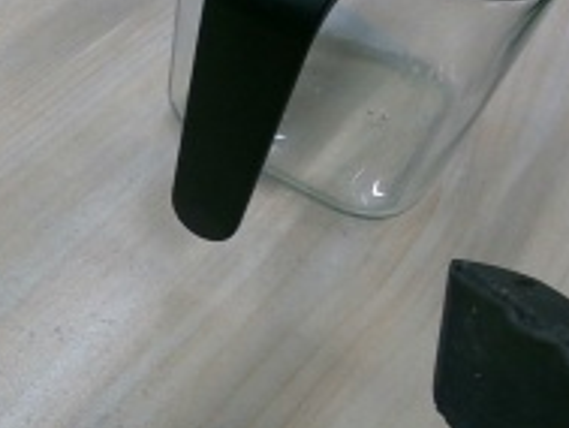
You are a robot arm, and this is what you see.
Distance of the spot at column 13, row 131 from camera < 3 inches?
no
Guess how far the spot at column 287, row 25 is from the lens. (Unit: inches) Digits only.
4.0
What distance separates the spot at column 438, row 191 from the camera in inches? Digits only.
7.2
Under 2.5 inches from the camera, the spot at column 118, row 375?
no
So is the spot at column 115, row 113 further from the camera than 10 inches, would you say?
no
